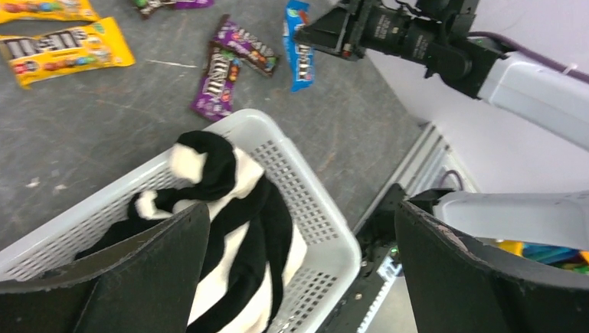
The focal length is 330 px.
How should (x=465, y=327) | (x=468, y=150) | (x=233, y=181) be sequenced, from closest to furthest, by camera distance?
(x=465, y=327) → (x=233, y=181) → (x=468, y=150)

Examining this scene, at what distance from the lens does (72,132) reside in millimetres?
404

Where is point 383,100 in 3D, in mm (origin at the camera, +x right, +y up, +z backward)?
(190, 141, -702)

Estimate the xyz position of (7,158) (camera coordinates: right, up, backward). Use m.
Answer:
(-0.313, 0.009, -0.368)

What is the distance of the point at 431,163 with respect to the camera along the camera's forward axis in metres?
0.73

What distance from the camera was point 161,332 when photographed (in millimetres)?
100

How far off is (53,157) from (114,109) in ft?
0.30

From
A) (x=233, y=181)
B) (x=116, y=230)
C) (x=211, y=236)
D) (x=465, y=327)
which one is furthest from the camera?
(x=233, y=181)

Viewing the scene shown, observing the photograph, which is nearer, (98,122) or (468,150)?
(98,122)

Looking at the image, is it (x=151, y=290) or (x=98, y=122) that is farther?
(x=98, y=122)

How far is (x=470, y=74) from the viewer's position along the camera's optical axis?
382 mm

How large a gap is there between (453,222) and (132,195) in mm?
411

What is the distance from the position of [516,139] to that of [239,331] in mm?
641

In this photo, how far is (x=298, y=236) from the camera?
0.45 m

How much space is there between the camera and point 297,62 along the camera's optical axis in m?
0.50

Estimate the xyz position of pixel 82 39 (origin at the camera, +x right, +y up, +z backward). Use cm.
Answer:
(-25.8, 15.5, -40.8)

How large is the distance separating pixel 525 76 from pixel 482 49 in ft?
0.18

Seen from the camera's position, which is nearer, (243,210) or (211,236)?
(211,236)

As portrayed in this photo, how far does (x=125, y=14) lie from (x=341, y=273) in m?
0.46

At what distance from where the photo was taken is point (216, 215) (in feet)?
1.22

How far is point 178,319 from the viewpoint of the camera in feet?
0.37

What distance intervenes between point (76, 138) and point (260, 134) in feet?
0.72

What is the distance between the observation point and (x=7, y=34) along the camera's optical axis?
0.39m
